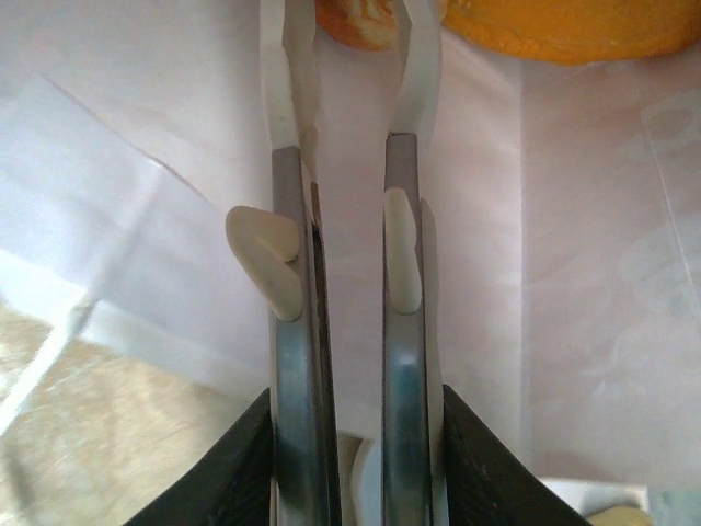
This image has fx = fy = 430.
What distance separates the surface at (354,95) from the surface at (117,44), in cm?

10.0 centimetres

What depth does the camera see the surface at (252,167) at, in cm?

18.3 centimetres

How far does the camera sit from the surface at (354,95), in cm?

20.4 centimetres

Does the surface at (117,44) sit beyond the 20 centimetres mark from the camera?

no

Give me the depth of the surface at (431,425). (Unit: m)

0.077 metres

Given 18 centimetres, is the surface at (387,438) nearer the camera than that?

yes

